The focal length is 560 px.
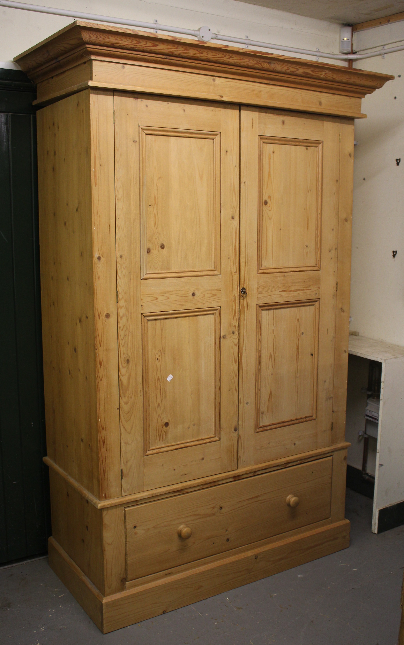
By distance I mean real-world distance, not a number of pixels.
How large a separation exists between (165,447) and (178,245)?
885 mm

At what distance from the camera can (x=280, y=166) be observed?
8.57ft

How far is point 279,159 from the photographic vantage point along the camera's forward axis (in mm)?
2605

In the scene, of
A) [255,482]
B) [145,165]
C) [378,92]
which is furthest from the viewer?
[378,92]

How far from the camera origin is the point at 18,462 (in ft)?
9.23

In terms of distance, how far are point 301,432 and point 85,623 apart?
1.32 meters

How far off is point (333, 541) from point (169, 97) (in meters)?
2.34

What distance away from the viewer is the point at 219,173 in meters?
2.45

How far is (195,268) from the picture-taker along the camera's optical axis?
96.7 inches

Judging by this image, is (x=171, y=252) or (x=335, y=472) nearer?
(x=171, y=252)

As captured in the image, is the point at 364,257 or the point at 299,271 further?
the point at 364,257

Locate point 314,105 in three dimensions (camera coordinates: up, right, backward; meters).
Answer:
(1.02, 0.53, -2.64)

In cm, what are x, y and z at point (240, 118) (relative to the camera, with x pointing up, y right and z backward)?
(90, 17, -247)

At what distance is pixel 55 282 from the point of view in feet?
8.53

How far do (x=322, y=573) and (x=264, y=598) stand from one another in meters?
0.38

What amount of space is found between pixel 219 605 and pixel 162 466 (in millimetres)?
704

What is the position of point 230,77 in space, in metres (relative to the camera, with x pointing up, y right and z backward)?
(1.05, 0.12, -2.41)

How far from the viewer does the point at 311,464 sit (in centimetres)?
290

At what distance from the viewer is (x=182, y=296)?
243 cm

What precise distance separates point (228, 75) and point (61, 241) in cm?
101

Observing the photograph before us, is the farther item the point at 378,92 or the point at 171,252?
the point at 378,92

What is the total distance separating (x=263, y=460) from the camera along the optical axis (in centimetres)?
275

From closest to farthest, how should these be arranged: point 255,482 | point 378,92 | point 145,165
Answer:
point 145,165
point 255,482
point 378,92
